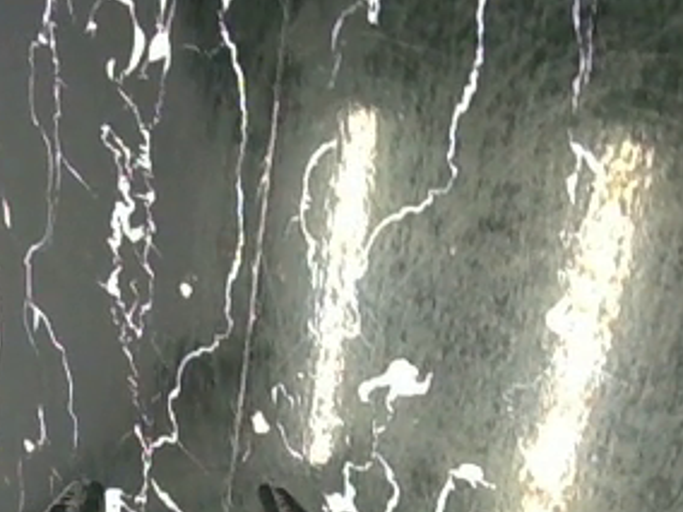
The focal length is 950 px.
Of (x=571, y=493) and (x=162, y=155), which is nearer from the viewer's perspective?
(x=571, y=493)

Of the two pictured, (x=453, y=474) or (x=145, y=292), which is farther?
(x=145, y=292)

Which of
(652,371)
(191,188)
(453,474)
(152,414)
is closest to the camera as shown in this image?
(652,371)

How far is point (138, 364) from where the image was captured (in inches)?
12.47

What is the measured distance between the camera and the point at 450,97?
23.2 centimetres

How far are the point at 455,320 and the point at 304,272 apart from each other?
4.9cm

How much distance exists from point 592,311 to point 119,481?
192mm

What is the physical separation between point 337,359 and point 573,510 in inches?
2.89

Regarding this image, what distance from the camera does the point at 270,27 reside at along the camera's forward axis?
0.262m

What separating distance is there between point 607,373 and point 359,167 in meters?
0.080

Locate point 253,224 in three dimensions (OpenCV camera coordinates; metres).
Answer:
(-0.026, -0.009, 0.275)

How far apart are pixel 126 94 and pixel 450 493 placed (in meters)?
0.159

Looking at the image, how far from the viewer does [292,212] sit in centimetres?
26.5

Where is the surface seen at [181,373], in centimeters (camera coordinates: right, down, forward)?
(-5.2, 3.8, 30.4)

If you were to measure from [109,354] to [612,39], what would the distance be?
0.642ft

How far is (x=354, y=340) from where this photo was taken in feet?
0.844

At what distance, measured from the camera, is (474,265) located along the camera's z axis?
232 mm

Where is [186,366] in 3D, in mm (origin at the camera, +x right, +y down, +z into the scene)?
(-50, 36, 302)

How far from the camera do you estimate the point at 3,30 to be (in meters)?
0.339

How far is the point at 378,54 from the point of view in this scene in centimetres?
24.2

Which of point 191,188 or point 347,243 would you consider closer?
point 347,243

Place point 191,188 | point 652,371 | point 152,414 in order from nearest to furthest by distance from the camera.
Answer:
point 652,371
point 191,188
point 152,414

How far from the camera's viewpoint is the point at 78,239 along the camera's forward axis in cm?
32.8
